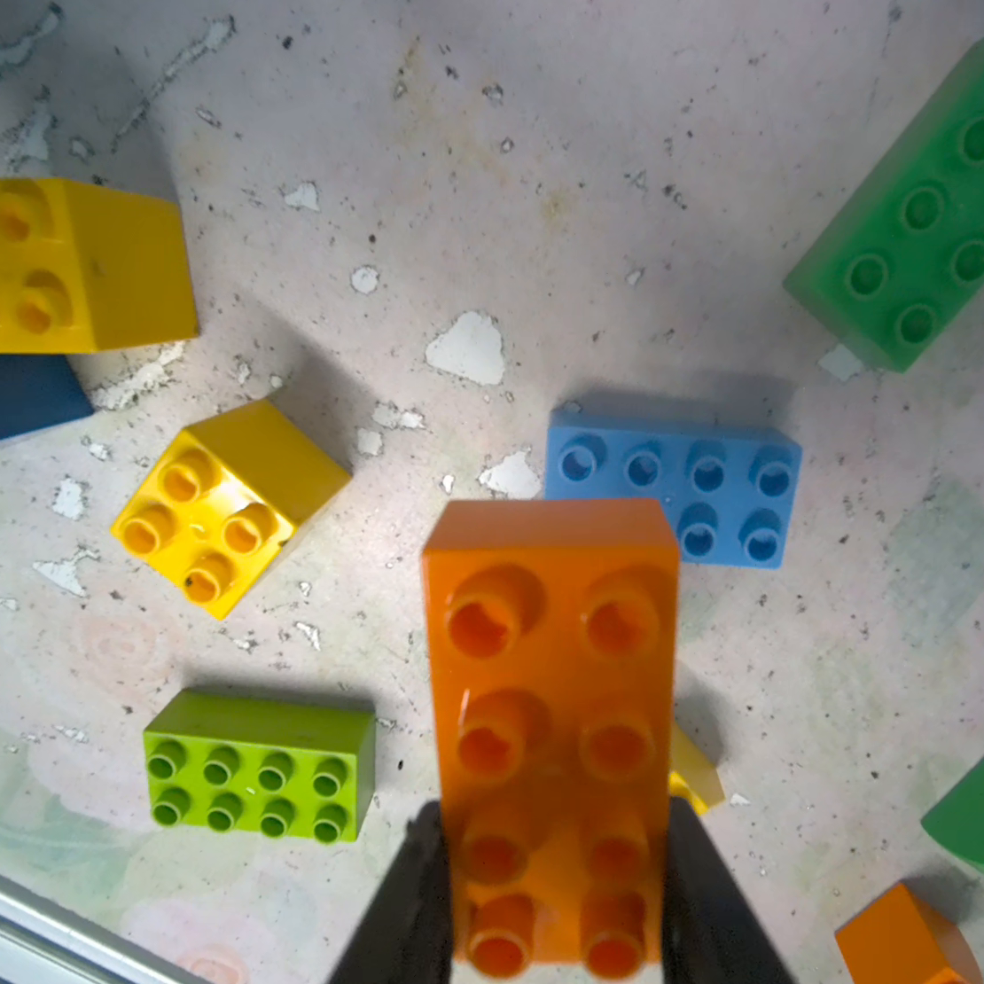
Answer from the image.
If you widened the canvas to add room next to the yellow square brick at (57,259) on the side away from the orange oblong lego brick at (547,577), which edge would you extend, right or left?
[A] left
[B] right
A
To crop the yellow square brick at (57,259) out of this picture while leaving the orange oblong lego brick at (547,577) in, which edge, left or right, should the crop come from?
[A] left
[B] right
A
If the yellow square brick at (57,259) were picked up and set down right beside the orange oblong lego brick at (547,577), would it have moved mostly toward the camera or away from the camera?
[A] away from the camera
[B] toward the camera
B
